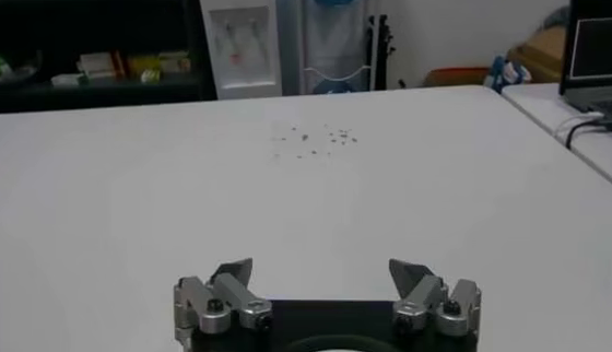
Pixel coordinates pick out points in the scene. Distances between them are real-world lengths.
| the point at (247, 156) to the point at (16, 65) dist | 184.9cm. |
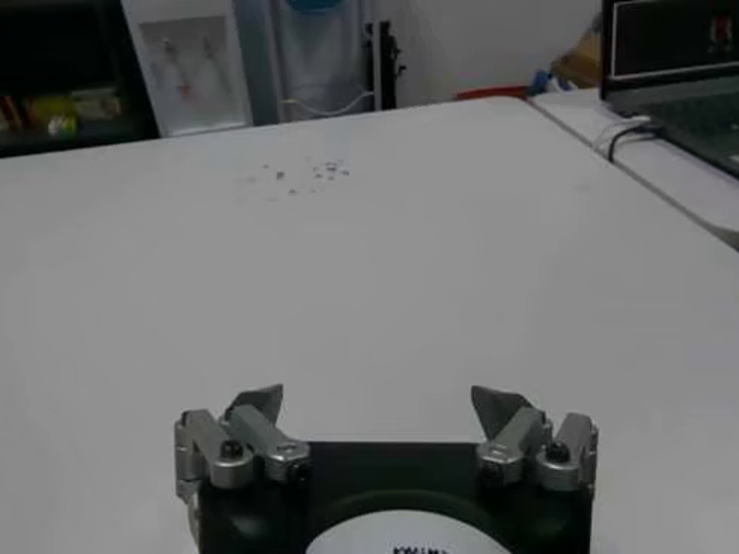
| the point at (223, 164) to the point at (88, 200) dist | 14.4cm. |
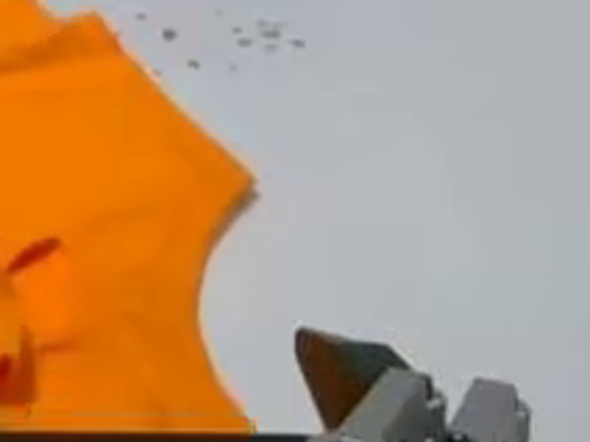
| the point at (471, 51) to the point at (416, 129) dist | 10.1cm. |
